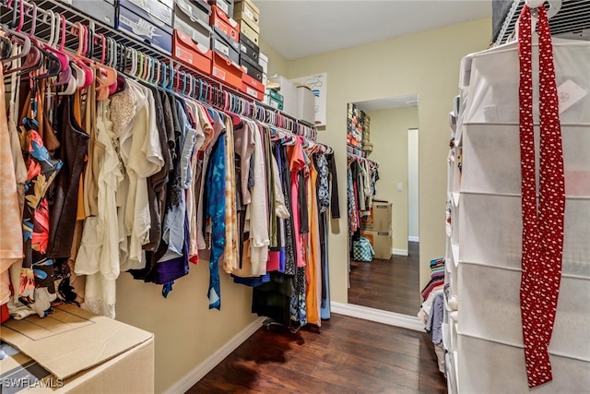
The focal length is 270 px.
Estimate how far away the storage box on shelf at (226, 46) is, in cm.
157.7
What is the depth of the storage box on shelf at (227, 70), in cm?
155.5
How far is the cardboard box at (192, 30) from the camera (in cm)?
139.2
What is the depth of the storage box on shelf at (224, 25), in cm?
156.5
